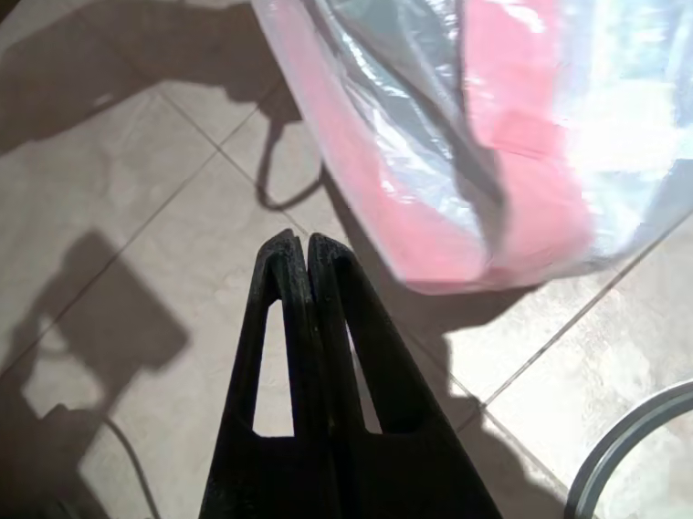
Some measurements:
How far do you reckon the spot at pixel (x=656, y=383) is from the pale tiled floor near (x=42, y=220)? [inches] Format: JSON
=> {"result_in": 20.8}
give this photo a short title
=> gripper above a tiled floor
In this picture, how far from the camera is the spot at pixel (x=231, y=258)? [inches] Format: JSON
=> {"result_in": 19.6}
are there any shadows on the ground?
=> yes, there are
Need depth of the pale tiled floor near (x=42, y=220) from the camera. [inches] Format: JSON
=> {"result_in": 21.2}
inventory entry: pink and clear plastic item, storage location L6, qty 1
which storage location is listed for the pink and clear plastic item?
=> it's listed at location L6.
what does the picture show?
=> a black two-fingered gripper points over pale floor tiles, with a shiny pink and clear plastic item at the top right and part of a grey curved ring at the lower right.
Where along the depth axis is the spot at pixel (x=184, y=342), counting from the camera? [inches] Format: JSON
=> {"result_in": 19.3}
